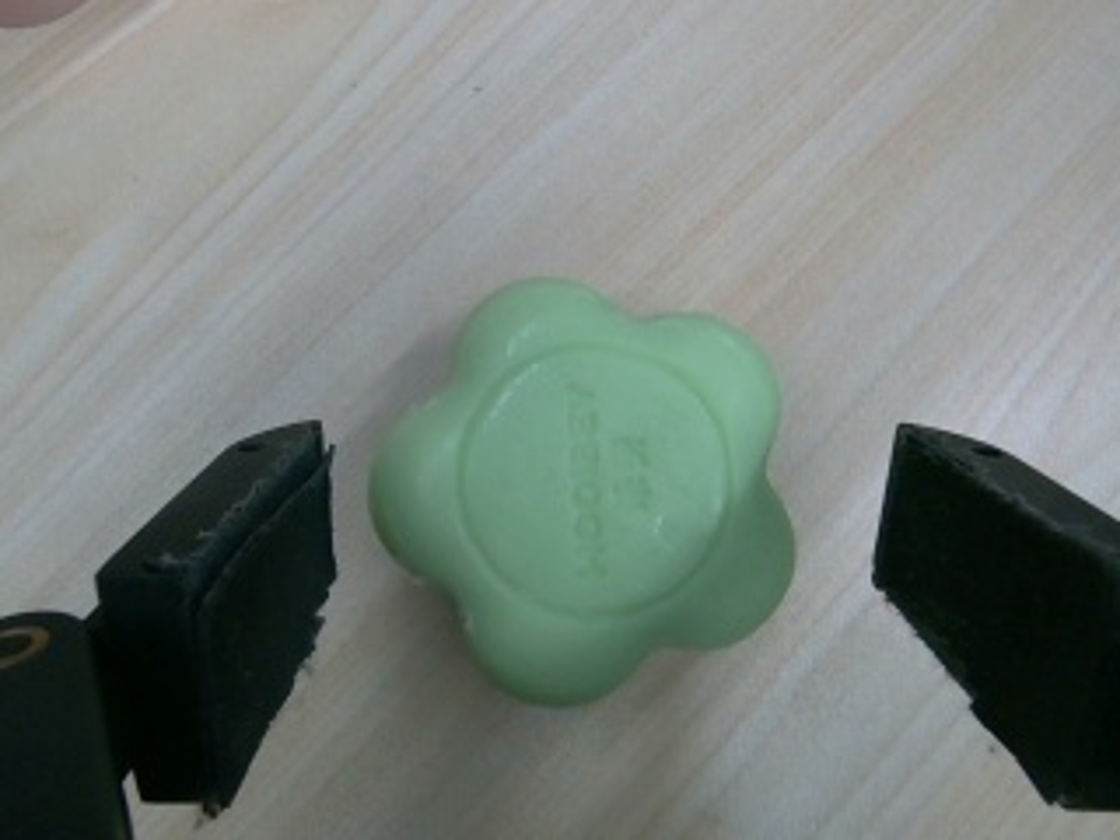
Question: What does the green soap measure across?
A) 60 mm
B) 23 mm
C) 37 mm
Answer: A)

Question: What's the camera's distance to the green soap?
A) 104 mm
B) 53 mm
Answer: A)

